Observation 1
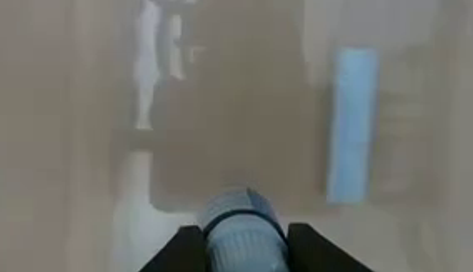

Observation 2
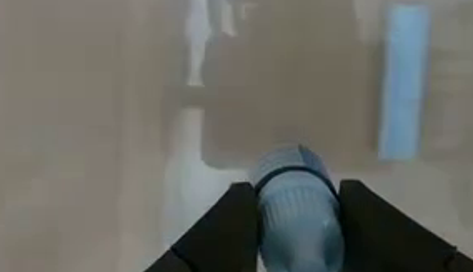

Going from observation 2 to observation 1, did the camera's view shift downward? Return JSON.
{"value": "no"}
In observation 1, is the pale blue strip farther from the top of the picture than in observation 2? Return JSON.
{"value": "yes"}
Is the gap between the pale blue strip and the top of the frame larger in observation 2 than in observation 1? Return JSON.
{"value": "no"}
